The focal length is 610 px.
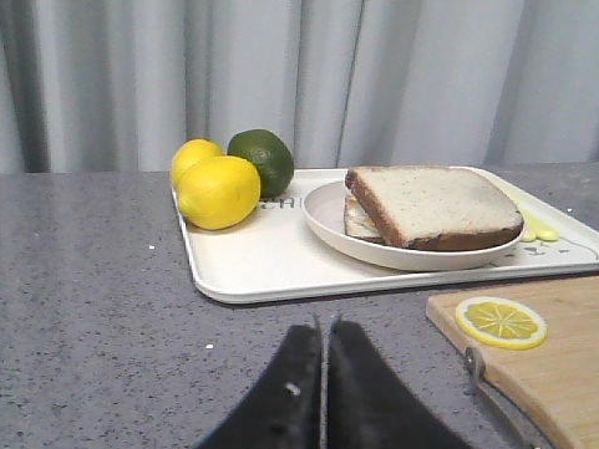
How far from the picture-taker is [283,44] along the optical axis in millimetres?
676

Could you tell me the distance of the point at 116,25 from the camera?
0.663 metres

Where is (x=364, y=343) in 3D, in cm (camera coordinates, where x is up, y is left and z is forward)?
(-2.1, -1.1, 10.6)

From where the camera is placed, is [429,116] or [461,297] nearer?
[461,297]

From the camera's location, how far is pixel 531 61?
0.806 metres

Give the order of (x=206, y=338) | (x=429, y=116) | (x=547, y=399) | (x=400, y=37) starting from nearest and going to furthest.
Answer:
(x=547, y=399)
(x=206, y=338)
(x=400, y=37)
(x=429, y=116)

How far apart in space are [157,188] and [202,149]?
0.086 meters

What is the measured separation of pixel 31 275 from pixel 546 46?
27.18 inches

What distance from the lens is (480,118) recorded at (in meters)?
0.808

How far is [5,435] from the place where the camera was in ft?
1.027

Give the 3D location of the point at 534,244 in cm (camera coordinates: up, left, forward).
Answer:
(-1.8, -21.7, 55.8)

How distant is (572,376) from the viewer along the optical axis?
35.1cm

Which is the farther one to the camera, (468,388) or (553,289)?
(553,289)

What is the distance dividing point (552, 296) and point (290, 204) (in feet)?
0.884

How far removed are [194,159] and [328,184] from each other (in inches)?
5.32

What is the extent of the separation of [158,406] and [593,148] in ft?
2.483

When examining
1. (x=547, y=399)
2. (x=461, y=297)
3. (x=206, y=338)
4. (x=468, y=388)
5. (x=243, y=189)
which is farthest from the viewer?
(x=243, y=189)

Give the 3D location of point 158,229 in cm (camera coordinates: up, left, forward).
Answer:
(-0.4, 12.5, 54.8)

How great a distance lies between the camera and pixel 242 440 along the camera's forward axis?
76 mm

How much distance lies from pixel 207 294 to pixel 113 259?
10.3 centimetres

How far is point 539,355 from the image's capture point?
36.9 cm

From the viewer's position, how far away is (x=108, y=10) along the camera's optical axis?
2.165ft

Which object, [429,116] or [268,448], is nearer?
[268,448]
